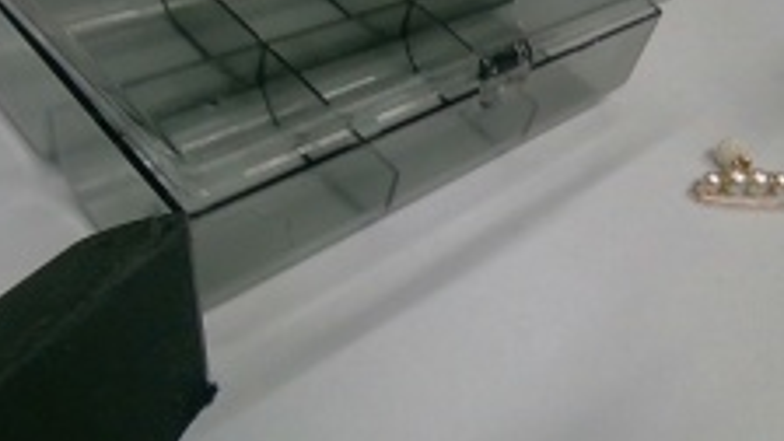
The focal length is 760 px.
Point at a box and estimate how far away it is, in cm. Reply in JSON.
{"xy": [162, 26], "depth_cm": 25.4}
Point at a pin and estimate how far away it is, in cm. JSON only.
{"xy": [747, 187], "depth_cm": 27.9}
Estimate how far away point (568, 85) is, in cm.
24.9
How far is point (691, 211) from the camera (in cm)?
26.8
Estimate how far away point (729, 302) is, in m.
0.242
